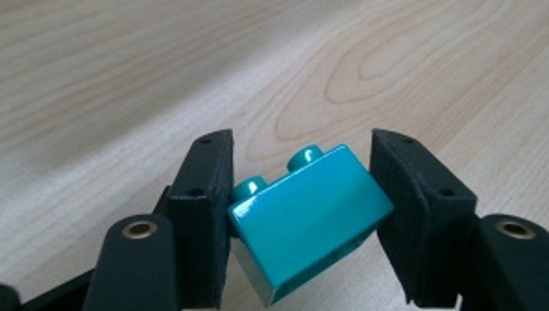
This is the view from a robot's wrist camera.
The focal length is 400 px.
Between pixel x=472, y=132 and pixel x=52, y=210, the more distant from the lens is pixel x=472, y=132.
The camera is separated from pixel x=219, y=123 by 0.15 m.
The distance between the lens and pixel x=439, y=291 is 0.08 m.
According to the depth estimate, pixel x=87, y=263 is 0.12 m from the camera.
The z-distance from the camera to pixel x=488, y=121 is 0.19 m.
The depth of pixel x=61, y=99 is 0.14 m.
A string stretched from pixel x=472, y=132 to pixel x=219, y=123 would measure 0.11 m.
